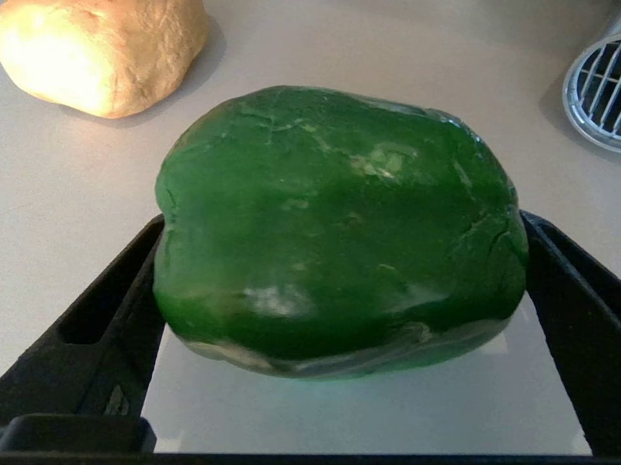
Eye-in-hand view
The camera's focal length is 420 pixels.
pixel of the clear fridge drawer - Not found.
